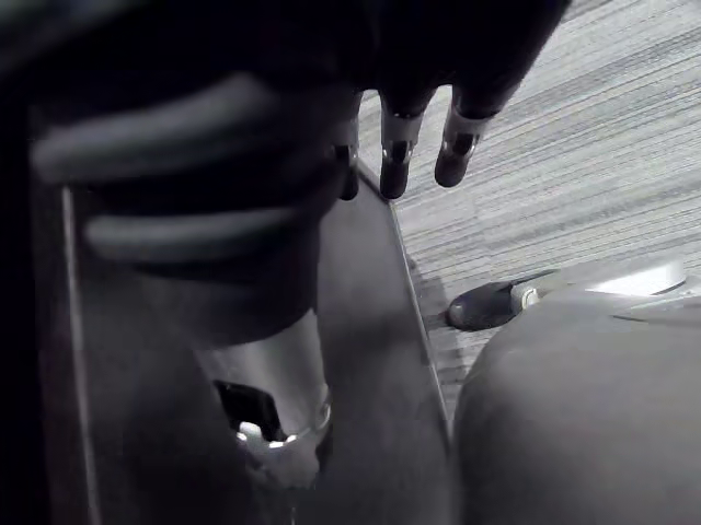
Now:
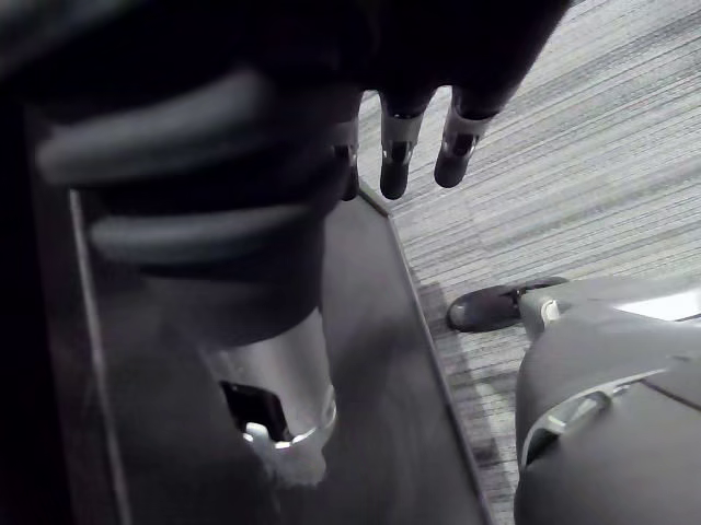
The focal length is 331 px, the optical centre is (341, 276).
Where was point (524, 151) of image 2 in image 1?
[534, 151]
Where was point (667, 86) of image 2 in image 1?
[683, 94]
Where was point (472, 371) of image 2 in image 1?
[466, 367]
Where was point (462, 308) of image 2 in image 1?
[461, 308]
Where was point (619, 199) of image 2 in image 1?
[626, 204]
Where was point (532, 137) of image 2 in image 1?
[543, 137]
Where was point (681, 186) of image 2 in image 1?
[690, 195]
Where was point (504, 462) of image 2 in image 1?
hidden
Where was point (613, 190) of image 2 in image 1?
[621, 195]
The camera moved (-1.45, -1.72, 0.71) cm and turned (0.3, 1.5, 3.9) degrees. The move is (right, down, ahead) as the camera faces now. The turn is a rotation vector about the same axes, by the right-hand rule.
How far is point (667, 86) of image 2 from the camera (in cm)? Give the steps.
In image 1: (683, 94)
Lens distortion: too large to triangulate
Estimated depth ≈ 49.1 cm
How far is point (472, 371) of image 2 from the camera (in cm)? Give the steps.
In image 1: (466, 367)
Lens distortion: small
Corrected for the turn = (466, 367) rotated by (-0.3, -1.5, -3.9) degrees = (462, 360)
Shift in y = 360 - 371 = -11 px
Pixels from centre = 360 - 276 = 84 px
Depth = (focal length · move down - pixels from centre · move ahead) / shift = (331 · (-1.72) - 84 · 0.71) / (-11) = (-569.32 - 59.64) / (-11) = -628.96 / (-11) = 57.2 cm
